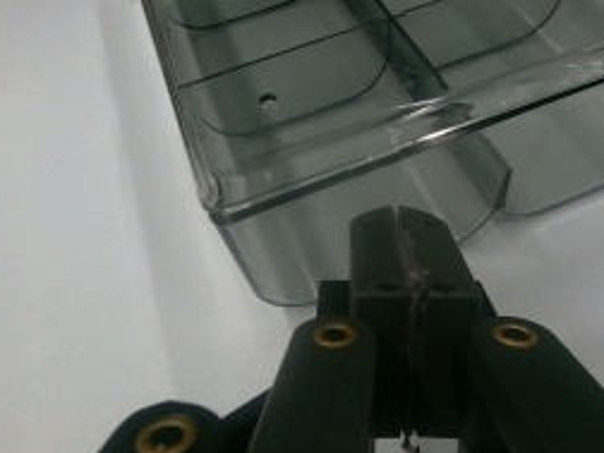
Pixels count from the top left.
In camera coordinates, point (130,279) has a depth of 14.2 centimeters.
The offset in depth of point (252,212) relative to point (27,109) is -9.9 centimeters.
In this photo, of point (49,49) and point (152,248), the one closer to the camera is point (152,248).
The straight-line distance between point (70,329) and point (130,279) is 1.9 centimeters.
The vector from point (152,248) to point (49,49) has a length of 11.1 centimeters.
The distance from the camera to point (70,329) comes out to 13.7 centimeters.
